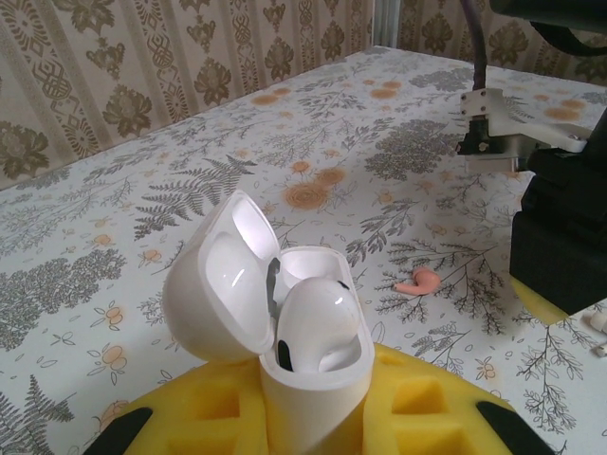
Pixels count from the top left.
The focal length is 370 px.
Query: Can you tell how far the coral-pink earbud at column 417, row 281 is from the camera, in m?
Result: around 0.268m
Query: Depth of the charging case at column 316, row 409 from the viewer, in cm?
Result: around 6.1cm
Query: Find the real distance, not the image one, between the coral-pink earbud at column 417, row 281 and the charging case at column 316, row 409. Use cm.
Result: around 22.3cm
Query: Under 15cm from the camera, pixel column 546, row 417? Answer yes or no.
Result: no
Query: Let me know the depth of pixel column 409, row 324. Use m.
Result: around 0.249m
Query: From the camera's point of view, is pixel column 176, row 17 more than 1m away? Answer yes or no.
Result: no
